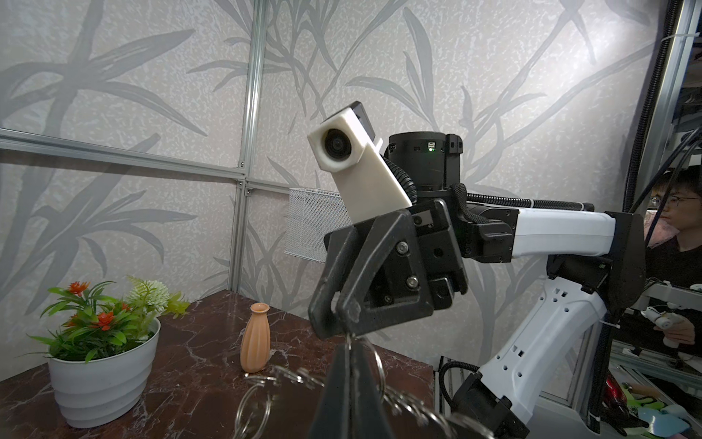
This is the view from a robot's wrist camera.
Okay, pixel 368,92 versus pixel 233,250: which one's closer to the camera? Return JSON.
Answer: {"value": "pixel 368,92"}
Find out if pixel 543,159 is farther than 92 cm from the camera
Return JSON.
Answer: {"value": false}
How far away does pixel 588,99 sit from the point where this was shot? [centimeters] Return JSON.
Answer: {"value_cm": 55.3}
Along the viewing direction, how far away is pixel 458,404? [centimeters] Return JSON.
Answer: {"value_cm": 36.5}
